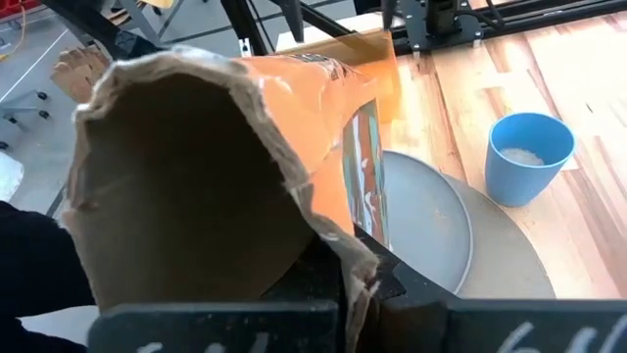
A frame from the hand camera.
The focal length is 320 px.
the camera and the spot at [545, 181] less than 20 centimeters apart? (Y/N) N
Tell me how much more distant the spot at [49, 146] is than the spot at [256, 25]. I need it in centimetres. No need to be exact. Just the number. 178
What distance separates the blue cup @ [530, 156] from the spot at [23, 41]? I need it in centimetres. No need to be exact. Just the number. 500
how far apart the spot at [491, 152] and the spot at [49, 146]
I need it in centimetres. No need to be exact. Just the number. 299
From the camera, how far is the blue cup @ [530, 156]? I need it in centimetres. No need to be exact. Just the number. 39
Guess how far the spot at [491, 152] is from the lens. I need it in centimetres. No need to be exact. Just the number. 35
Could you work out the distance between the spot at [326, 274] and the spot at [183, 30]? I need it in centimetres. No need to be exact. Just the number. 330
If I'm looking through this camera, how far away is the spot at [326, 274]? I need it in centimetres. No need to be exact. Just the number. 7
